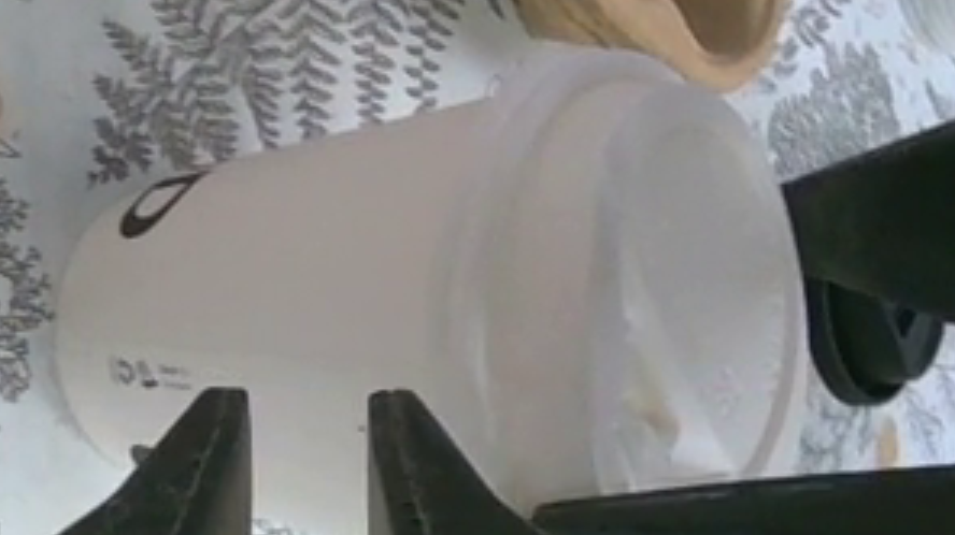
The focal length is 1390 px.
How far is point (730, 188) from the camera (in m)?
0.218
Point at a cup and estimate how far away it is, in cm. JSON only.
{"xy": [511, 256], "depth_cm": 18.3}
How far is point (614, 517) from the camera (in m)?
0.169
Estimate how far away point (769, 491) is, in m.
0.153
